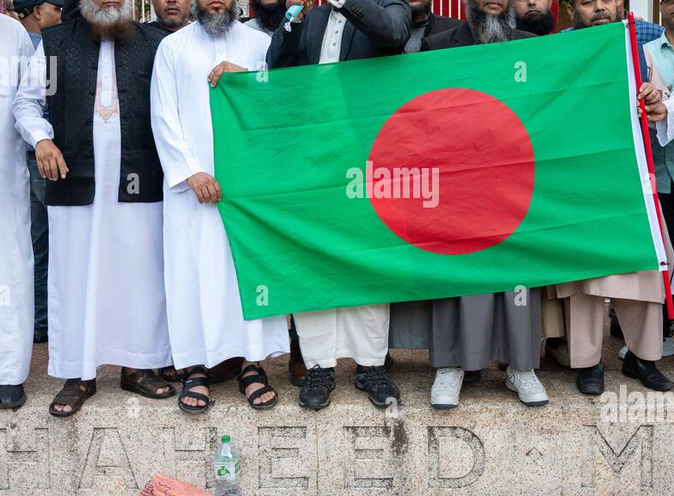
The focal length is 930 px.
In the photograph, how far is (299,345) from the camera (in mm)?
4162

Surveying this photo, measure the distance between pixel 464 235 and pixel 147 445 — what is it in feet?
5.32

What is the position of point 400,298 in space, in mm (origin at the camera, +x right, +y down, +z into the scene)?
(276, 218, 4001)

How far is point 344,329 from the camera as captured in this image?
4.11m

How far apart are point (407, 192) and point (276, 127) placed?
64 centimetres

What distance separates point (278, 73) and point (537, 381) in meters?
1.74

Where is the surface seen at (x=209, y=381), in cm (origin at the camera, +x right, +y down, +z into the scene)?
(-58, 61, 428)

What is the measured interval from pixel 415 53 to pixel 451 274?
97cm

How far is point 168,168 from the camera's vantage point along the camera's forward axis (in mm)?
4032

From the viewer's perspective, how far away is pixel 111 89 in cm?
414

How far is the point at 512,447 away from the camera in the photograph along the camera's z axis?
388 centimetres

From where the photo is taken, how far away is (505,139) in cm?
398

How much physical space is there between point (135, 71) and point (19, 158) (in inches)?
25.2

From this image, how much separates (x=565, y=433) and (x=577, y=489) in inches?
9.7

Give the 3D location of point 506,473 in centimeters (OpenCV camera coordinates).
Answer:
(72, 95, 389)

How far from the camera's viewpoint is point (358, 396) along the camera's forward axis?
13.3 ft

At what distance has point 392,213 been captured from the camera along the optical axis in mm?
4026

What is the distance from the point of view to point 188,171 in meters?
4.01
